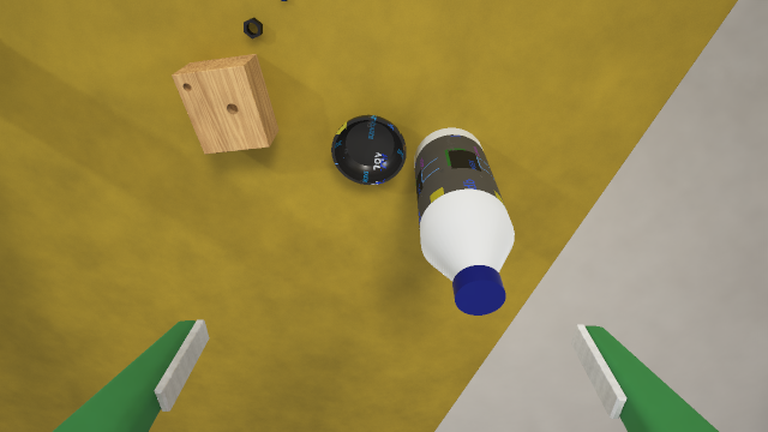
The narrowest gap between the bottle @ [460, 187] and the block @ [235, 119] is 12.7 cm.
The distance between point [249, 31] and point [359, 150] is 13.2 cm.
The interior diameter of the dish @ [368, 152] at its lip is 6.1 cm.
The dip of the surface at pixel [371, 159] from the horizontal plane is 0°.
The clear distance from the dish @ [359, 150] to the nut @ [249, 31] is 9.4 cm.
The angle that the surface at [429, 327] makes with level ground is 0°.
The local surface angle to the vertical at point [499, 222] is 29°.
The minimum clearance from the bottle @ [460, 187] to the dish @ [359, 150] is 1.0 cm.
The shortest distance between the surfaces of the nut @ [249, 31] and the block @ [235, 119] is 1.3 cm.
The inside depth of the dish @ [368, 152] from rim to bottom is 1.7 cm.
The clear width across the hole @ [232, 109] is 0.9 cm.
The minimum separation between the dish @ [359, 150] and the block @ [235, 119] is 5.0 cm.
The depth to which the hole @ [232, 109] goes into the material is 0.7 cm.
